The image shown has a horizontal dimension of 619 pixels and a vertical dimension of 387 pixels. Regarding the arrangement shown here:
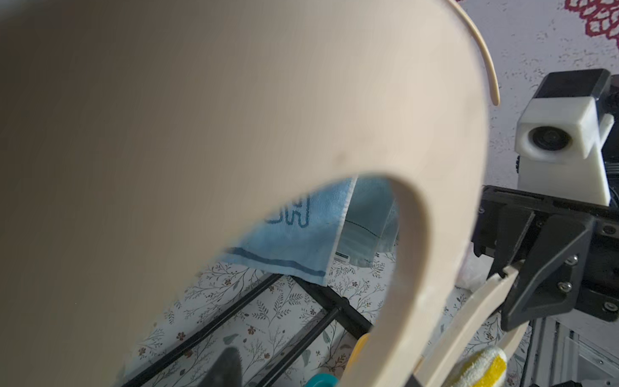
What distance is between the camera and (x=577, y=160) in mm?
159

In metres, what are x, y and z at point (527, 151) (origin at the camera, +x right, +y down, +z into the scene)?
(0.137, -0.024, 0.177)

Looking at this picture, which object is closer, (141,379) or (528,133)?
(528,133)

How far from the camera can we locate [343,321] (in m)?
0.624

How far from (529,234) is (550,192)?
3.2 cm

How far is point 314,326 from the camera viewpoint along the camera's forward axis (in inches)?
23.90

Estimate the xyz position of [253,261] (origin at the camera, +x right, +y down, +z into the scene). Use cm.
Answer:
(-8.1, 9.2, 40.4)

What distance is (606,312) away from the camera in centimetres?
16.8

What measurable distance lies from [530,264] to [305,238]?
0.826 ft

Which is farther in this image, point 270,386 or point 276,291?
point 276,291

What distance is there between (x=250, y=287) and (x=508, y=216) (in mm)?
583

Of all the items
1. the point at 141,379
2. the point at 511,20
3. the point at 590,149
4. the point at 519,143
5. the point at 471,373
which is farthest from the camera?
the point at 511,20

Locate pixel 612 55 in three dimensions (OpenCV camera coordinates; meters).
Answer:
(0.535, -0.228, 0.499)

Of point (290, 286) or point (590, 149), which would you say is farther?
point (290, 286)

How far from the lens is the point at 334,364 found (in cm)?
55.9

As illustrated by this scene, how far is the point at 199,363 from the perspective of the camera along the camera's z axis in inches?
20.99

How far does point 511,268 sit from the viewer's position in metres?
0.169

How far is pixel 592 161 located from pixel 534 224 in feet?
0.161

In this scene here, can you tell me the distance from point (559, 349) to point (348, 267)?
0.511 metres

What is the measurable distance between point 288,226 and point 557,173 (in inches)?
10.72

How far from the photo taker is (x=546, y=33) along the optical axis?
21.54 inches

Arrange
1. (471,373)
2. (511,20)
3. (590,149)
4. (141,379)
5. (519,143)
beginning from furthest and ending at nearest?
1. (511,20)
2. (141,379)
3. (519,143)
4. (590,149)
5. (471,373)

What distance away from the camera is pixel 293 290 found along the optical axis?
67.7cm
